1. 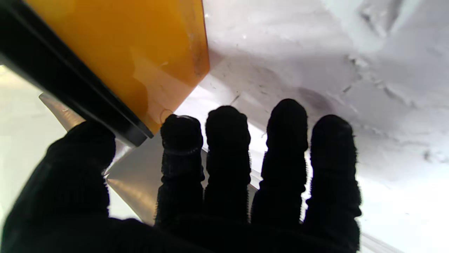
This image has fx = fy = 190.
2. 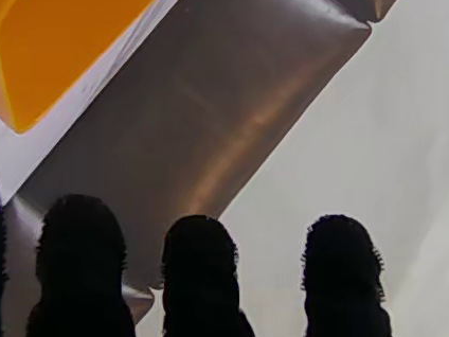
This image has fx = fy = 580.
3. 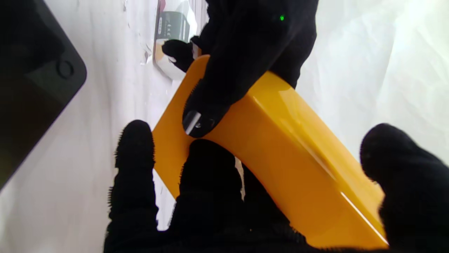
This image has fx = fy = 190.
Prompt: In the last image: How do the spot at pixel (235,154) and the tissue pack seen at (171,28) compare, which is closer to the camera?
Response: the spot at pixel (235,154)

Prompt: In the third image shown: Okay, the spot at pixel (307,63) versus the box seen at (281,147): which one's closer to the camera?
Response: the box seen at (281,147)

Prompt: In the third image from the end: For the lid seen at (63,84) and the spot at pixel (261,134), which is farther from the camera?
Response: the spot at pixel (261,134)

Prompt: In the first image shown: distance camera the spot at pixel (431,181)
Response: 3.4 inches

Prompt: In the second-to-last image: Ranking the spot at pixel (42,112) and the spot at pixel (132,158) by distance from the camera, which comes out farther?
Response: the spot at pixel (132,158)

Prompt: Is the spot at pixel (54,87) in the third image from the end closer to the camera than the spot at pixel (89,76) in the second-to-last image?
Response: yes

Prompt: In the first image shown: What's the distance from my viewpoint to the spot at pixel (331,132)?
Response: 3.2 inches

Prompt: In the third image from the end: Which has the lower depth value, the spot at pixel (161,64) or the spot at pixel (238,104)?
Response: the spot at pixel (161,64)

